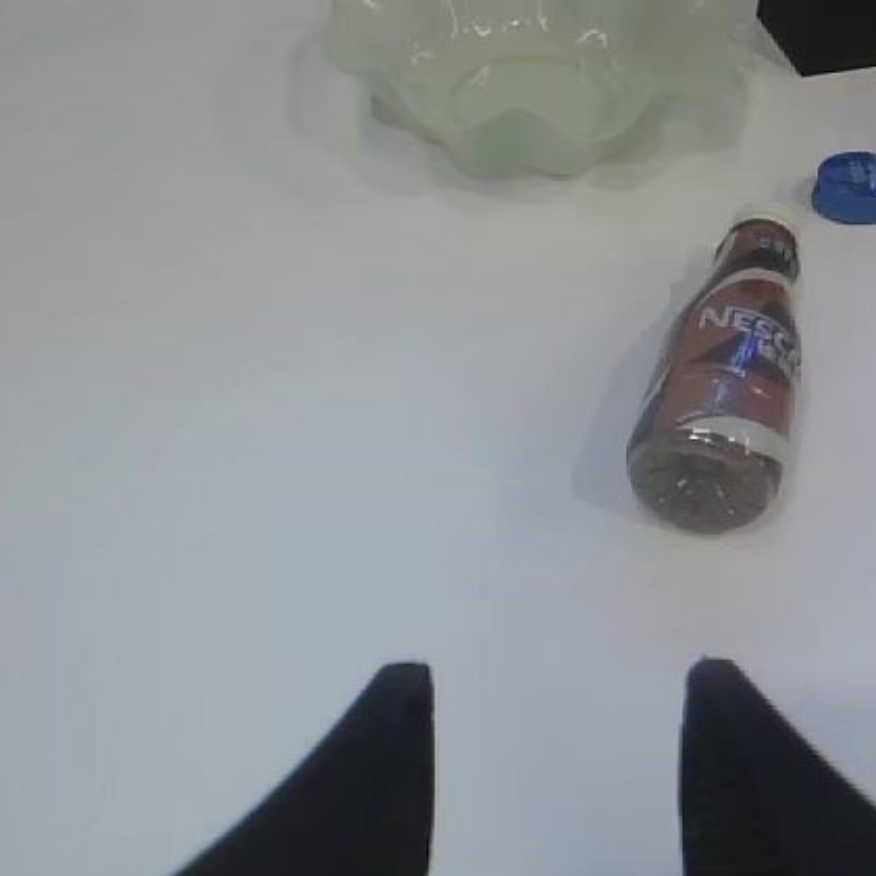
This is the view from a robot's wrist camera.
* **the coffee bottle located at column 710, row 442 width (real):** 5.2 cm
